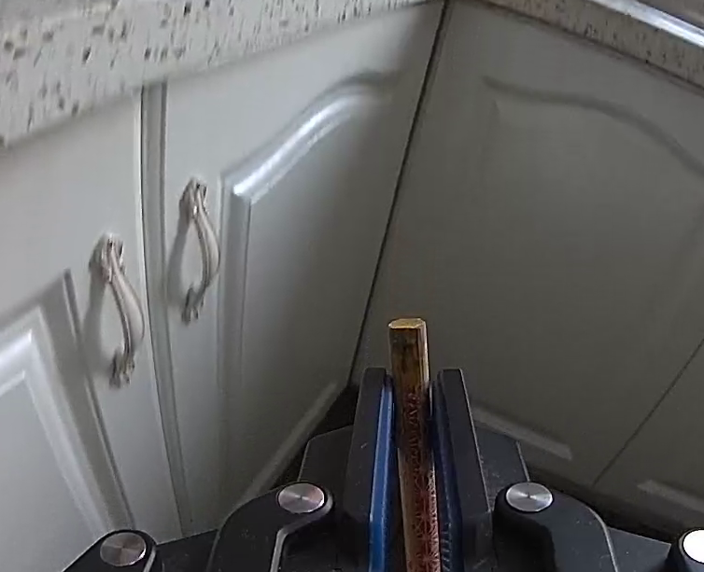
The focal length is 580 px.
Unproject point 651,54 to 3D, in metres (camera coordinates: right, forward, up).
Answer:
(0.299, 0.490, 0.232)

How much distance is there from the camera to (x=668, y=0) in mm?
881

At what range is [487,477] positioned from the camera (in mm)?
85

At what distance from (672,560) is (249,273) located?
0.416 meters

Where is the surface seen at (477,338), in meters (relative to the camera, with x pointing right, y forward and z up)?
(0.181, 0.821, -0.077)

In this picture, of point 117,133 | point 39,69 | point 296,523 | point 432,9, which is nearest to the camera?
point 296,523

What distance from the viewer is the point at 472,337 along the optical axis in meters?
0.825

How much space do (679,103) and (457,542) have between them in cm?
60.0

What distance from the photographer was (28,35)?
15.7 cm

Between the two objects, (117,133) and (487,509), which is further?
(117,133)

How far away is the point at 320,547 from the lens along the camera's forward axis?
0.254 ft

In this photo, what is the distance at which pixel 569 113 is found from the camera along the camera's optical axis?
58.8 centimetres

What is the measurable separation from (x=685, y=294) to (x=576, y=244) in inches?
6.17

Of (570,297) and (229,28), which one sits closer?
(229,28)

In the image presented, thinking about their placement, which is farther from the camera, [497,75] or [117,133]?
[497,75]

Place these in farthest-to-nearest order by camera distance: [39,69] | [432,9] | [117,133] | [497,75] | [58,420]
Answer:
[497,75] → [432,9] → [58,420] → [117,133] → [39,69]

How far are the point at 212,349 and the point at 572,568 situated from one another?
0.409 m

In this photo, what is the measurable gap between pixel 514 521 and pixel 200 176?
29.7cm

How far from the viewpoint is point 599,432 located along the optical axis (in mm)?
809

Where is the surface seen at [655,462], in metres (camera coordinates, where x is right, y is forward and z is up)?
(0.471, 0.788, -0.287)

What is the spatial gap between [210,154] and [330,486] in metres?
0.280

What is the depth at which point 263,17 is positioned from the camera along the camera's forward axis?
0.901ft

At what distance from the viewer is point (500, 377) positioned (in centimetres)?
84.1
